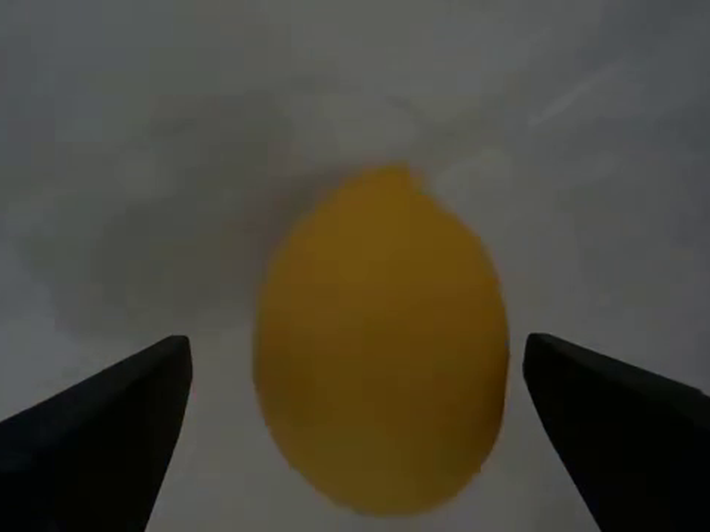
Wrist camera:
How far does point (426, 117) lie from the point of view of this shot? Answer: roughly 14.4 cm
How far does point (201, 296) lie from the point of view of this shot? Answer: roughly 13.9 cm
How far does point (336, 102) lie from the point of view of this shot? Answer: roughly 13.6 cm
How far does point (586, 145) lie from the point of view of this shot? Answer: roughly 16.0 cm
